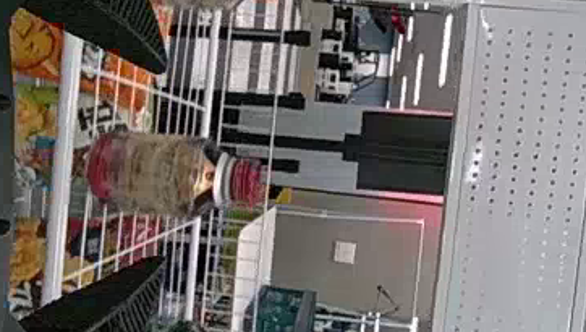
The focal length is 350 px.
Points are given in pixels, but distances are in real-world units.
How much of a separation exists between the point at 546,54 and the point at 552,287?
0.306 meters

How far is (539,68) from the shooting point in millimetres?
437

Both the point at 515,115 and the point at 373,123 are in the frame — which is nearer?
the point at 515,115

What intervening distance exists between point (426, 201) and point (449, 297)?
1.714 meters

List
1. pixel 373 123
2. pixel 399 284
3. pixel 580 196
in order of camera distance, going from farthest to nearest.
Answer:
pixel 399 284, pixel 373 123, pixel 580 196

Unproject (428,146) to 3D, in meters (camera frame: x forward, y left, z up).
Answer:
(1.382, -0.543, 0.078)

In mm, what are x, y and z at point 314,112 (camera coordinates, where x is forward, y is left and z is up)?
(2189, -139, 334)

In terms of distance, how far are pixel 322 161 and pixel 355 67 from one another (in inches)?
280.28

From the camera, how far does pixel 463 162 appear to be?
451mm

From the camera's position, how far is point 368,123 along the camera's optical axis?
1.477m

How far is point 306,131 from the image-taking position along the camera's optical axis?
220.1 cm

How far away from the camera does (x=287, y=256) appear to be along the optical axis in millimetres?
2208

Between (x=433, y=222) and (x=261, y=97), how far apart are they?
124.3 cm

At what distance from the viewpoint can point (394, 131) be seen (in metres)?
1.452

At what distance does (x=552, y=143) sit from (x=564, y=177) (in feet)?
0.154

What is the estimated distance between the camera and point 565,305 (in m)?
0.444

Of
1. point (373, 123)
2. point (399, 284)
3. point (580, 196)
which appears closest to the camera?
point (580, 196)

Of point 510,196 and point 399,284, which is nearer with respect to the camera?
point 510,196

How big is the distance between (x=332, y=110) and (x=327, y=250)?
2.821 feet

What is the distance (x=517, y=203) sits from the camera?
1.463 ft

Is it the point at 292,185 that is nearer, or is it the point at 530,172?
the point at 530,172

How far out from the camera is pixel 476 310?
17.97 inches

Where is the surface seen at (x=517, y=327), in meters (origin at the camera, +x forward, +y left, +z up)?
(0.451, -0.298, -0.216)
